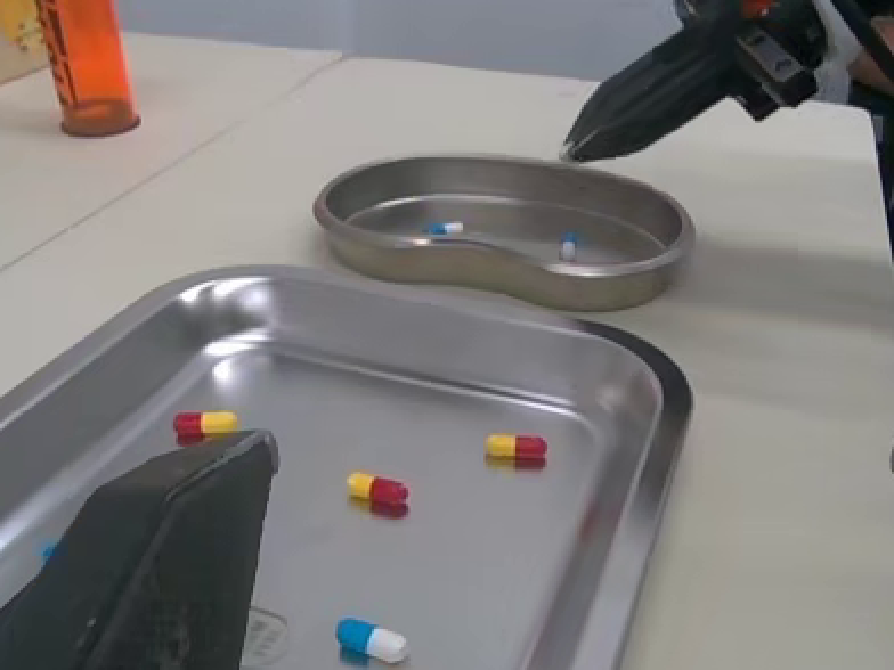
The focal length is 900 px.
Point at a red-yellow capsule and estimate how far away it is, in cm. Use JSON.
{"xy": [523, 447], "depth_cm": 30.4}
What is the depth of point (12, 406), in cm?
28.4
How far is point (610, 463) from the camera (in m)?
0.301
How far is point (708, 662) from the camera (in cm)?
23.9
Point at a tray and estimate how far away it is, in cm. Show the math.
Location: (518, 208)
Opposite edges: (319, 194), (685, 258)
Span in the image = sqrt((685 - 319)^2 + (258 - 194)^2) = 372 px
Physical span ≈ 17.6 cm
Depth = focal length * physical span / span in the image = 900 * 17.6 / 372 = 42.6 cm
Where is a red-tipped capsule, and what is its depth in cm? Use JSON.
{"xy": [377, 488], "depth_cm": 28.5}
